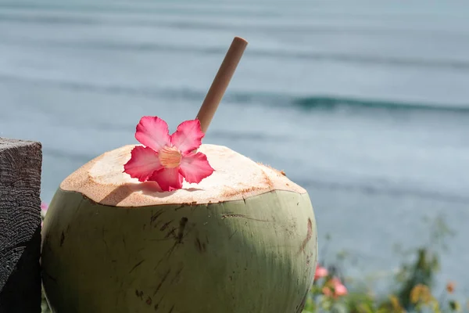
Operator: The bamboo straw located at (220, 82) — depth (centimeters)? Roughly is fine. Format: JSON
Robot: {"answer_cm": 66}
Operator: Edge to edge, how wide is the young coconut located at (177, 229) (centimeters)? Roughly is fine. Format: JSON
Robot: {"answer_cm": 16}
Operator: What's the range from the camera to the young coconut located at (177, 229) (centimeters)? Roughly is fine. Format: JSON
Robot: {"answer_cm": 58}
